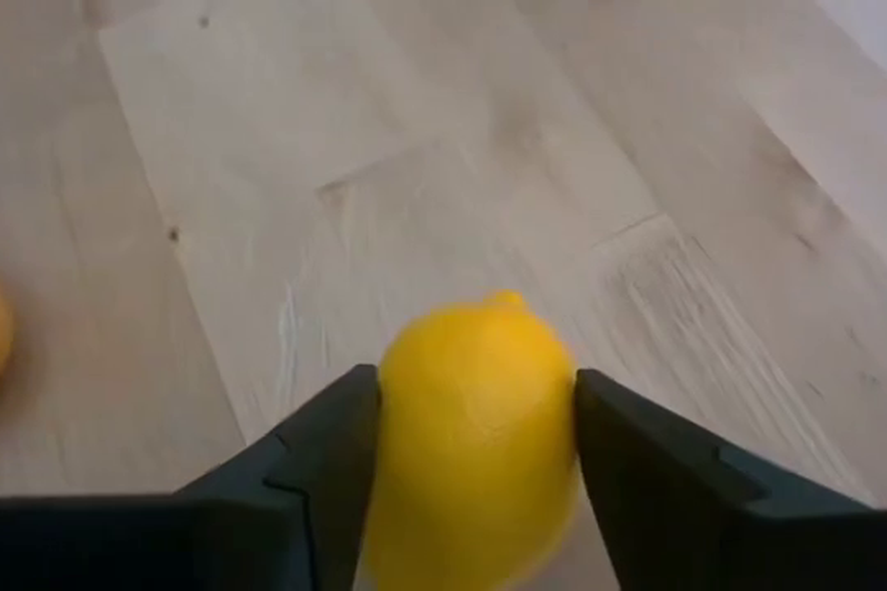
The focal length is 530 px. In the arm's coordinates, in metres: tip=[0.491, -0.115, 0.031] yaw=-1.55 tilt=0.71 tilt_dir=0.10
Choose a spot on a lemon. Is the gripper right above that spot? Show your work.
Lemon: at (477, 442)
Going straight down, the gripper lands at: (485, 388)
Offset right in the picture ≈ -0.002 m
Offset up in the picture ≈ -0.012 m
Picture right, in the arm's axes = (cos(yaw), sin(yaw)) = (cos(-1.55), sin(-1.55)) = (0.021, -1.000)
Picture up, in the arm's axes = (-sin(yaw), cos(yaw)) = (1.000, 0.021)
Move = offset right × picture right + offset up × picture up = -0.002 × (0.021, -1.000) + (-0.012) × (1.000, 0.021) = (-0.012, 0.002) m
Target = tip + move = (0.491, -0.115) + (-0.012, 0.002) = (0.479, -0.113) m
Length of the move = √((-0.012)² + 0.002²) = 0.012 m
Lined up (within 0.02 m)? 0.012 < 0.02, so yes
